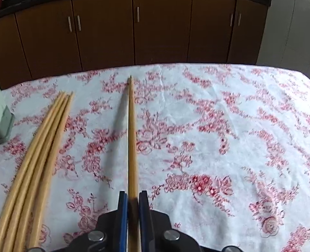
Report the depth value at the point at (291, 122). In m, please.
It's 0.247 m away.
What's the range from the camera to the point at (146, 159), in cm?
It's roughly 18.2 cm from the lens.
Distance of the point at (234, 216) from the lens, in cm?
Roughly 13.9 cm.
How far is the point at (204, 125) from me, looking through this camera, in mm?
About 224 mm.
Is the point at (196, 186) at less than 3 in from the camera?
No.
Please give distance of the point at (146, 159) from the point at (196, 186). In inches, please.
Roughly 2.1 in in a straight line.
